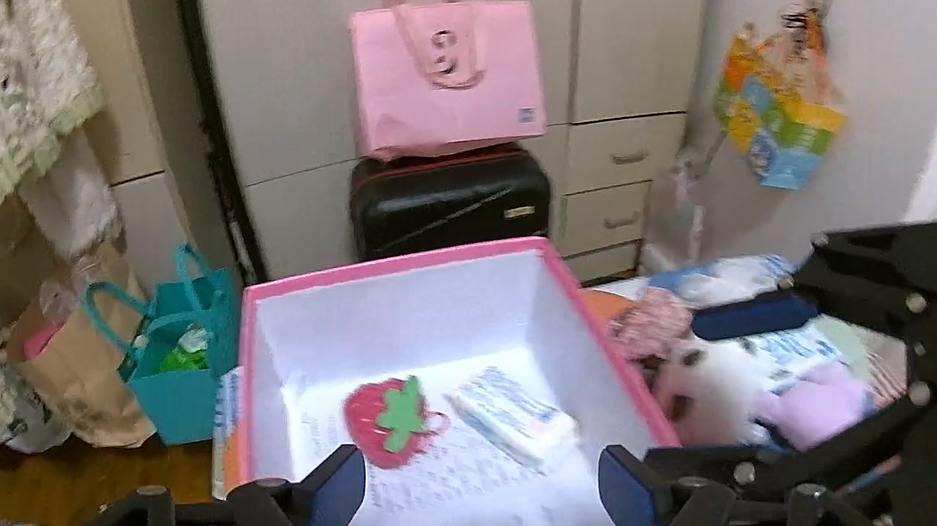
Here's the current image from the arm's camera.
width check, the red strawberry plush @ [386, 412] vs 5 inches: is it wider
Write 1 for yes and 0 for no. 0
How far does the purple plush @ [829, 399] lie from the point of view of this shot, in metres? ~0.360 metres
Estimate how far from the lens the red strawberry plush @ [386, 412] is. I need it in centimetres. ~35.4 centimetres
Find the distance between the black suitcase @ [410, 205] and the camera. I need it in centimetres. ~90.2 centimetres
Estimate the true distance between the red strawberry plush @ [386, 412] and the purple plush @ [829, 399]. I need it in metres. ~0.334 metres
